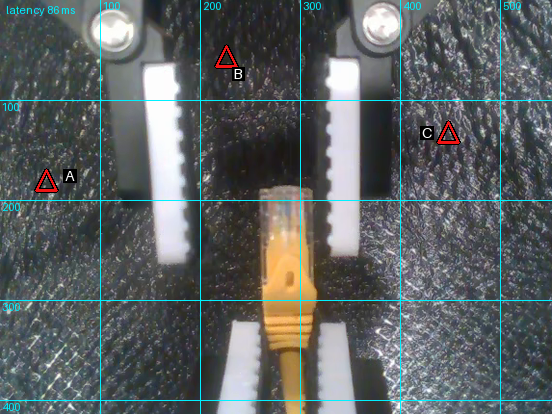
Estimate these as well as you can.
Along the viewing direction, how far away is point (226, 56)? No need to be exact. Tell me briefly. Looks like 384mm.
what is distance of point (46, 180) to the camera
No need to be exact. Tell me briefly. Approximately 388mm.
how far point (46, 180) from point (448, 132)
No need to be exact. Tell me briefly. About 260mm.
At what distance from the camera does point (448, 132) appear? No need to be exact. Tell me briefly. Roughly 367mm.
